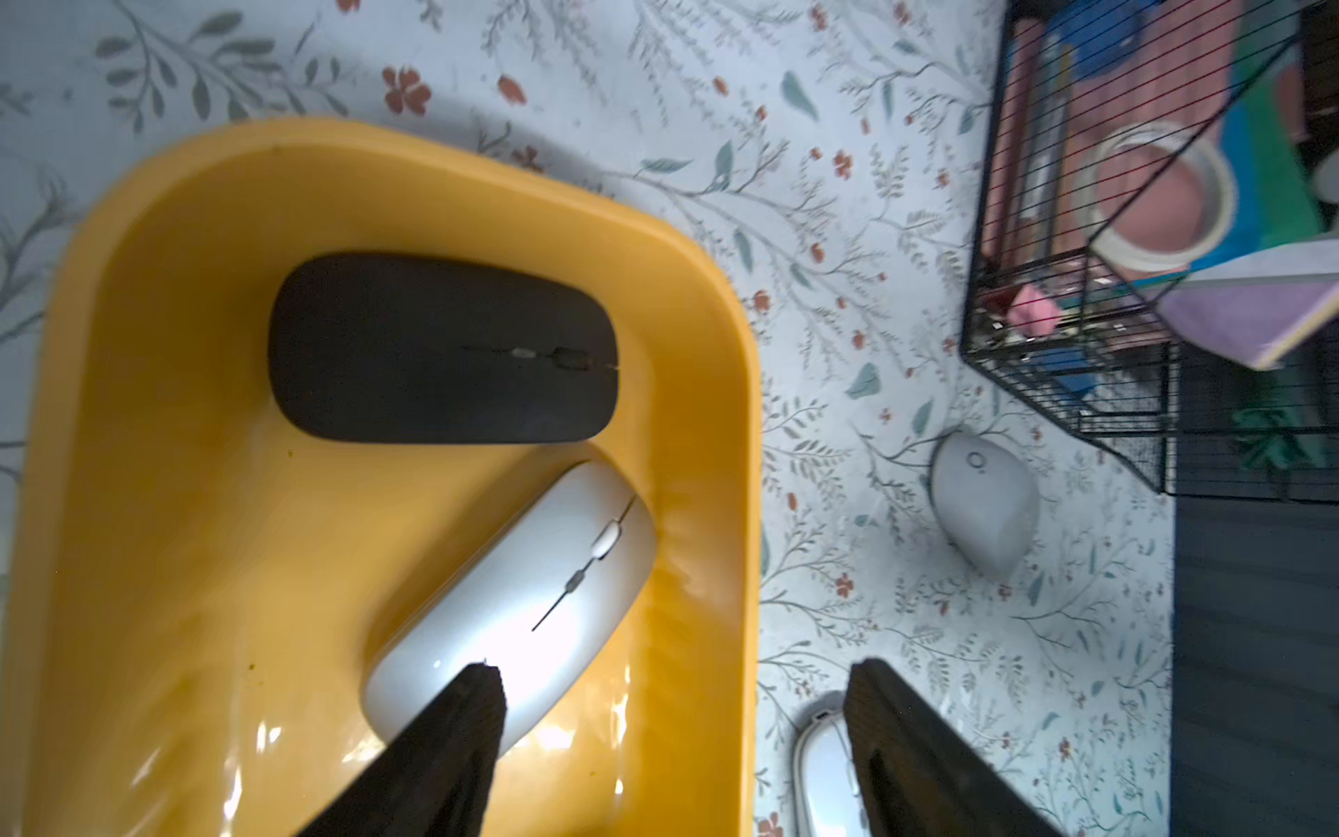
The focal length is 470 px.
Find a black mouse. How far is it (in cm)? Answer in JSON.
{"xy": [433, 348], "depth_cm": 14.8}
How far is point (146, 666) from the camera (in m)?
0.11
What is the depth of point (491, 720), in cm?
9.2
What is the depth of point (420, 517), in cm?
16.3
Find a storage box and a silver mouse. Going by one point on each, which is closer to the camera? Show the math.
Storage box: pixel (144, 506), depth ≈ 10.5 cm
Silver mouse: pixel (522, 600), depth ≈ 15.5 cm
Depths: 10.5 < 15.5
Closer to the camera: storage box
